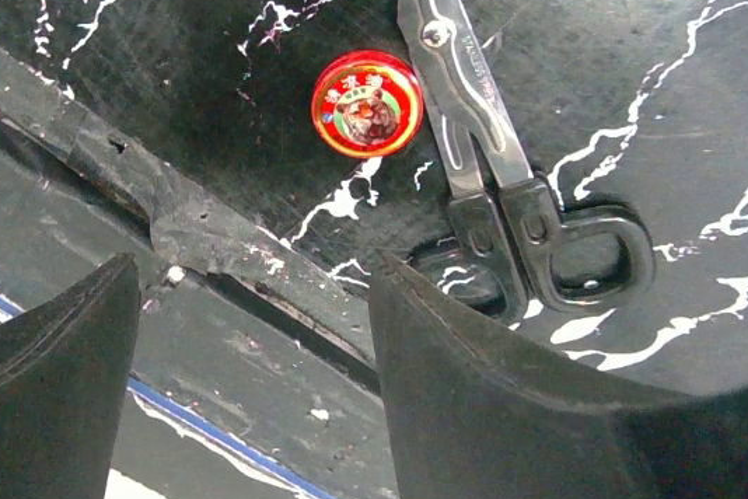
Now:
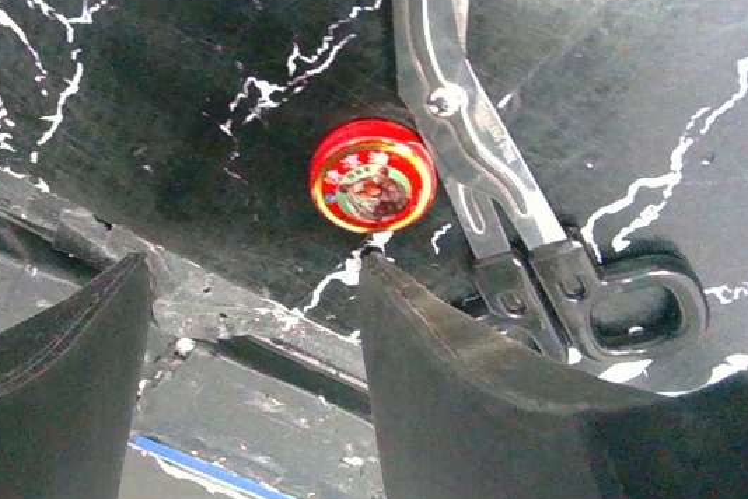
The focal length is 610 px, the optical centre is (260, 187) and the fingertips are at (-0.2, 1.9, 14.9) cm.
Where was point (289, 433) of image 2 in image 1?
[262, 379]
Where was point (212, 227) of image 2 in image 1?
[217, 147]
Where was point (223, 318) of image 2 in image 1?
[214, 252]
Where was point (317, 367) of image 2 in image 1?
[296, 318]
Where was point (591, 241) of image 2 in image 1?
[556, 188]
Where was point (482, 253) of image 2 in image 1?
[458, 189]
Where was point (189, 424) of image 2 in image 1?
[168, 361]
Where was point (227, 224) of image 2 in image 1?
[232, 145]
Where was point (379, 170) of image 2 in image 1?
[373, 93]
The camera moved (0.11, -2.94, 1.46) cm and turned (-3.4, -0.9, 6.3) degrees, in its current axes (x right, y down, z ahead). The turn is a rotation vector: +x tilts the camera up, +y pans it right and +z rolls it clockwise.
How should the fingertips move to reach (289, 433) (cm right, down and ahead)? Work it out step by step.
Same point in image 1: (262, 379)
Lens distortion: small
With the camera's turn undone = (262, 379) rotated by (3.4, 0.9, -6.3) degrees = (290, 338)
Disparity in y = 338 − 433 = -95 px
Pixels from centre = 338 − 187 = 151 px
Depth = (focal length × move down − pixels from centre × move ahead) / disparity = (610 × (-2.94) − 151 × 1.46) / (-95) = (-1793.4 − 220.46) / (-95) = -2013.86 / (-95) = 21.2 cm
Right of the camera = (x − centre x) × depth / focal length = (289 − 260) × 21.2 / 610 = 1.0 cm
Down from the camera = (y − centre y) × depth / focal length = (433 − 187) × 21.2 / 610 = 8.5 cm
From the fingertips = (right, down, depth) − fingertips = (1.0, 8.5, 21.2) − (-0.2, 1.9, 14.9) = (1.2, 6.6, 6.3) cm
Would the fingertips close on that exact spot? no
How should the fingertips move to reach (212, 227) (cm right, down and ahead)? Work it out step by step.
Same point in image 1: (217, 147)
Lens distortion: small
With the camera's turn undone = (217, 147) rotated by (3.4, 0.9, -6.3) degrees = (220, 115)
Disparity in y = 115 − 227 = -112 px
Pixels from centre = 115 − 187 = -72 px
Depth = (focal length × move down − pixels from centre × move ahead) / disparity = (610 × (-2.94) − (-72) × 1.46) / (-112) = (-1793.4 − (-105.12)) / (-112) = -1688.28 / (-112) = 15.1 cm
Right of the camera = (x − centre x) × depth / focal length = (212 − 260) × 15.1 / 610 = -1.2 cm
Down from the camera = (y − centre y) × depth / focal length = (227 − 187) × 15.1 / 610 = 1.0 cm
From the fingertips = (right, down, depth) − fingertips = (-1.2, 1.0, 15.1) − (-0.2, 1.9, 14.9) = (-1.0, -0.9, 0.2) cm
Would the fingertips close on that exact spot? maybe
